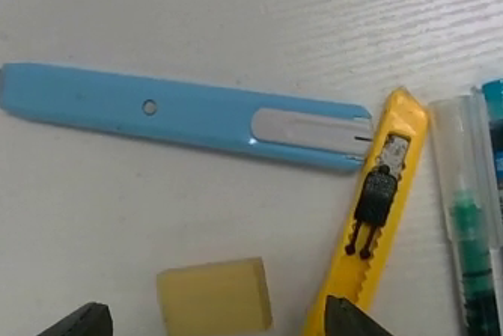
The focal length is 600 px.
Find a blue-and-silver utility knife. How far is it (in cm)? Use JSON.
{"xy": [297, 130], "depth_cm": 16.9}
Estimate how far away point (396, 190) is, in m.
0.171
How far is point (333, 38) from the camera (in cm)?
17.6
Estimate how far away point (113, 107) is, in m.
0.186
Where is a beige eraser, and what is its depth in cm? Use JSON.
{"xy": [210, 300], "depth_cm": 18.3}
